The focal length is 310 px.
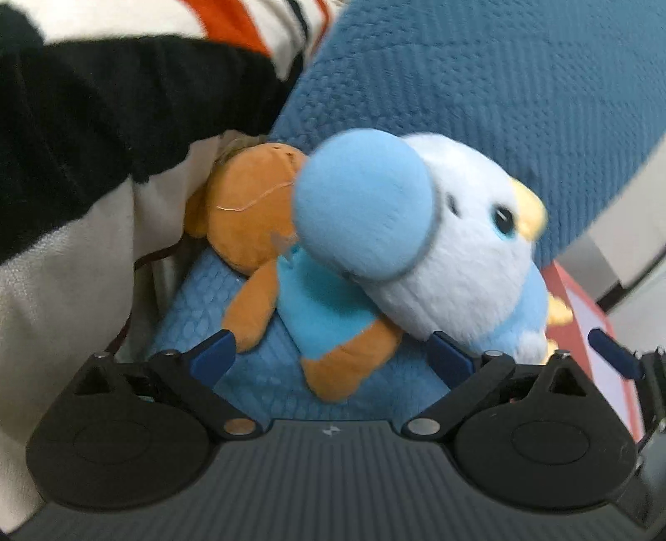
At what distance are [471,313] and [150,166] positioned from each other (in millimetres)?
191

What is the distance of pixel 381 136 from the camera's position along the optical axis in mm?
143

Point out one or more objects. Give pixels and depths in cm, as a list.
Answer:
- orange plush [258,217]: 21.9 cm

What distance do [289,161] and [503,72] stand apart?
21.1 centimetres

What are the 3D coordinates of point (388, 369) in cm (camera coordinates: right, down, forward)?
(5.0, 9.2, 26.3)

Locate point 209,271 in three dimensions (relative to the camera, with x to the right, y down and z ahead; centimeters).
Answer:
(-9.6, 0.5, 23.2)

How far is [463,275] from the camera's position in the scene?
15.8cm

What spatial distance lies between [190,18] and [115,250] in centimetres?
14.5

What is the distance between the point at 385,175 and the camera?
0.452 ft

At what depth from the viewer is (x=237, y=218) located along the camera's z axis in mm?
220

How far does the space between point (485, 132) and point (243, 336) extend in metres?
0.277

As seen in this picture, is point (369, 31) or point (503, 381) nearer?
point (503, 381)

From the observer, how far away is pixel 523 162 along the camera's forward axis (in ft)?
0.858

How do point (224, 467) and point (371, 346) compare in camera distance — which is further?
point (371, 346)

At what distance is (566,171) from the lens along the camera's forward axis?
25.2cm

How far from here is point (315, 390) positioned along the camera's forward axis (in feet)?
0.694

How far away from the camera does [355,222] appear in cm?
14.4

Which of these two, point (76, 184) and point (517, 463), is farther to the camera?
point (76, 184)
